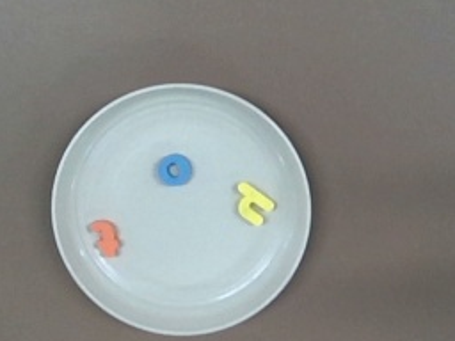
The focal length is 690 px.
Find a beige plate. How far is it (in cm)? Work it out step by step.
Position in the image: (185, 274)
Endpoints: (52, 209), (311, 209)
Size in pixels = 311 - 52 = 259 px
Actual size: about 19.9 cm
Distance from the camera = focal length * actual size / size in pixels = 690 * 19.9 / 259 = 53.0 cm
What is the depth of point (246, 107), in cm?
51.2
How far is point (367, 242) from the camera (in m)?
0.558
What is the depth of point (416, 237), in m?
0.557
